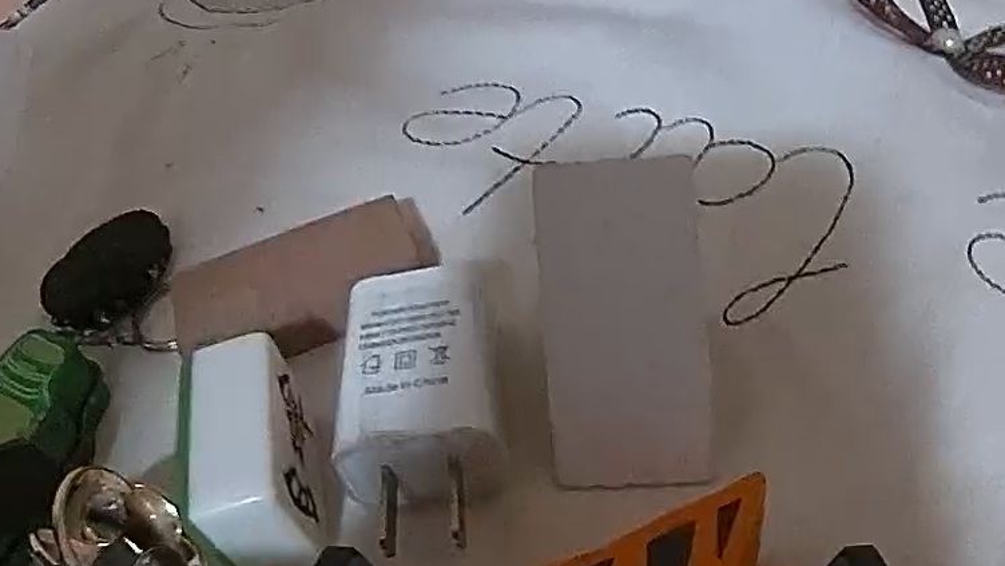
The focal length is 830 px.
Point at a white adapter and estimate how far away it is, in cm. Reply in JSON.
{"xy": [417, 431], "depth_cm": 13.5}
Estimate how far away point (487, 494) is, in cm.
14.7
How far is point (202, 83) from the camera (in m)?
0.269
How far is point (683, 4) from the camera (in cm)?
25.2
